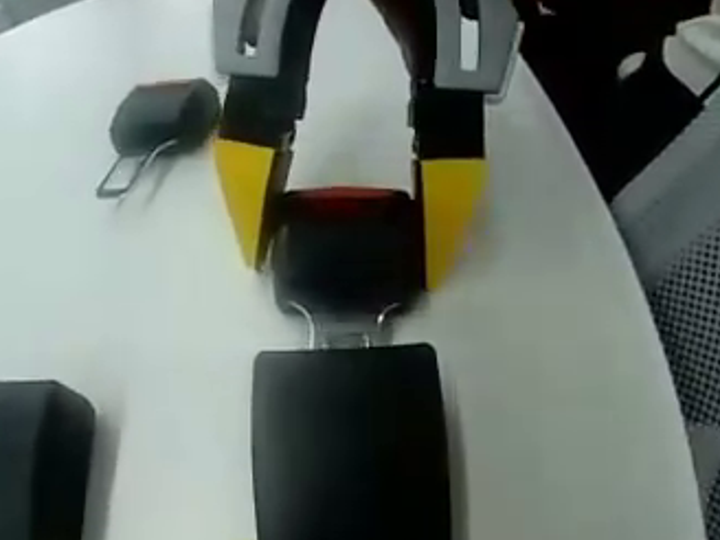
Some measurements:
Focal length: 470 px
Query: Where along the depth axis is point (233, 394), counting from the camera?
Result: 6 inches
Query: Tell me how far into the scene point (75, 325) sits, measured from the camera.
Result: 6 inches
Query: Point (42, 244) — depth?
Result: 7 inches
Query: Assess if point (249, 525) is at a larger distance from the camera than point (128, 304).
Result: nope
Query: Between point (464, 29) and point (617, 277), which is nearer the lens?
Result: point (464, 29)
